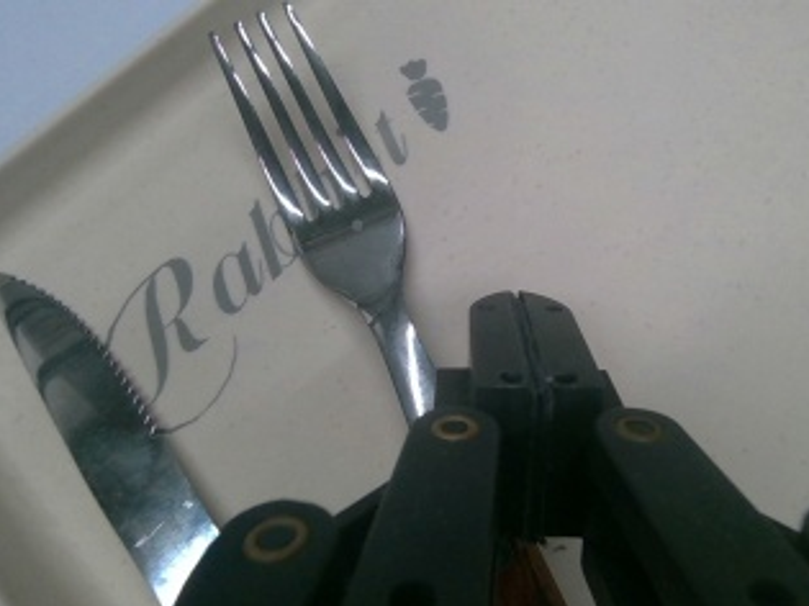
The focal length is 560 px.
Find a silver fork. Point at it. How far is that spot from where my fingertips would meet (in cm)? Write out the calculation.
Where the fingertips would meet: at (505, 345), depth ≈ 11.4 cm
Silver fork: at (345, 224), depth ≈ 12.2 cm
Ahead = object depth − fingertip depth = 12.2 − 11.4 = 0.8 cm
Right of the fingertips ≈ -3.4 cm
Down from the fingertips ≈ -2.6 cm
Straight-line distance = √(ahead² + right² + down²) = √(0.8² + (-3.4)² + (-2.6)²) = 4.4 cm
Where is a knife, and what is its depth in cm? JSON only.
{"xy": [119, 445], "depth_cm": 11.0}
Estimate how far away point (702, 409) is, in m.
0.111
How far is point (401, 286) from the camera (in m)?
0.120
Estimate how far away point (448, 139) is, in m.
0.128
